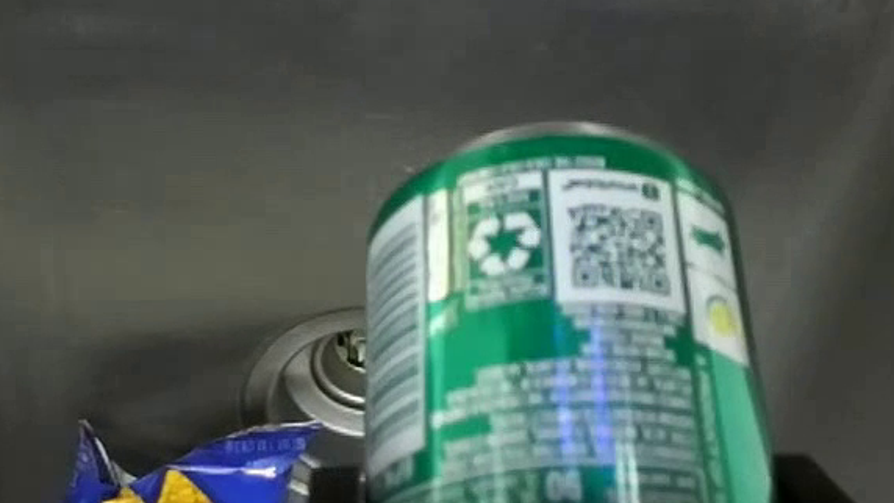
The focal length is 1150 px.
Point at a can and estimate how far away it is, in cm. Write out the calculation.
Location: (566, 449)
Edges: (366, 476), (767, 434)
Span in pixels = sqrt((767 - 366)^2 + (476 - 434)^2) = 403 px
Physical span ≈ 5.3 cm
Depth = focal length * physical span / span in pixels = 1150 * 5.3 / 403 = 15.1 cm
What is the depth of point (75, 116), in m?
0.397
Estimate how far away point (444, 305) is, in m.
0.154
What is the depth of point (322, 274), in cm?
43.8
